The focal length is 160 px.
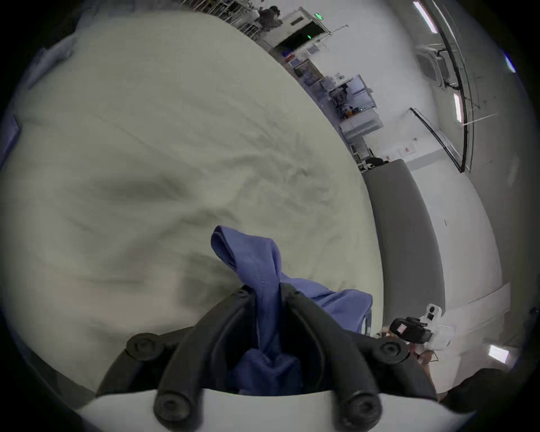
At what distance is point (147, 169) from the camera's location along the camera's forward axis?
0.142m

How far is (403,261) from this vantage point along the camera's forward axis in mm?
903

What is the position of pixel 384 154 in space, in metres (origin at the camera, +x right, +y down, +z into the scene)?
(6.075, -3.287, 6.668)

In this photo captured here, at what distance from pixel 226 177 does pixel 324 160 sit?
1.874 ft

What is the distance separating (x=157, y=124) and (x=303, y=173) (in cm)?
39.1

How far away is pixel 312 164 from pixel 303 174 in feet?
0.372

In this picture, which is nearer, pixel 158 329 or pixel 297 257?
pixel 158 329

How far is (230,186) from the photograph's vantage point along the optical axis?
234mm

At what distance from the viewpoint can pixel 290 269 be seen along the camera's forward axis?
0.313 metres

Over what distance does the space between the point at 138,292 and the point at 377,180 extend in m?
1.760

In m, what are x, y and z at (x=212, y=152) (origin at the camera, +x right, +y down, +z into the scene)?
(-0.086, -0.097, 0.218)

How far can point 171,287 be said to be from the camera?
0.458 ft

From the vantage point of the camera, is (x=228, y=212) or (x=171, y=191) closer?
(x=171, y=191)

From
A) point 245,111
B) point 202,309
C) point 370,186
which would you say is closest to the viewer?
point 202,309

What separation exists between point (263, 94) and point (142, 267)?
0.486 m

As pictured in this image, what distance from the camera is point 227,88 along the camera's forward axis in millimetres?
265

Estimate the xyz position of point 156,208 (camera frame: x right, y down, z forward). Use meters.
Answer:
(-0.124, -0.009, 0.146)

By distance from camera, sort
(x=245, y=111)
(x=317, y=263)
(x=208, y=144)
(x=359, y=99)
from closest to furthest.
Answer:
(x=208, y=144) → (x=245, y=111) → (x=317, y=263) → (x=359, y=99)

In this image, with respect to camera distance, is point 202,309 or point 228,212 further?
point 228,212

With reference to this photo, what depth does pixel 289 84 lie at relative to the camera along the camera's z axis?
627mm

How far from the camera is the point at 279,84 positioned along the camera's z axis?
50.9 centimetres

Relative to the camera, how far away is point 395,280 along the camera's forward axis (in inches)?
35.07

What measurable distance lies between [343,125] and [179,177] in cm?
760.7
